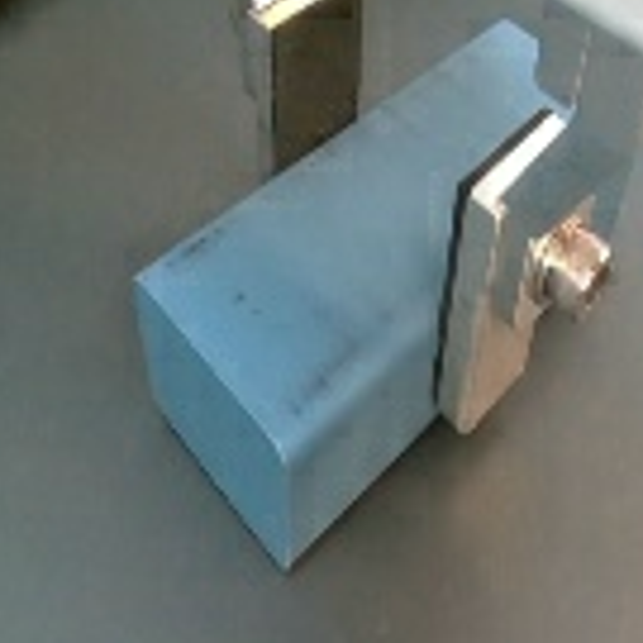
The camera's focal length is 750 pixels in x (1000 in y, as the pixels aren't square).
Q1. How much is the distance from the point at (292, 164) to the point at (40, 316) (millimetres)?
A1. 59 millimetres

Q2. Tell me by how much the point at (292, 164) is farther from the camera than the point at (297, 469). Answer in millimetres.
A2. 41 millimetres

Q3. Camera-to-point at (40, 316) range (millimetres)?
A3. 160 millimetres

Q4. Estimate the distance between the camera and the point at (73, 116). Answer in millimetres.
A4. 198 millimetres

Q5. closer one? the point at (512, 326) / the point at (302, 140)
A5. The point at (512, 326)

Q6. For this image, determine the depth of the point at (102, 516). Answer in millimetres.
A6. 134 millimetres

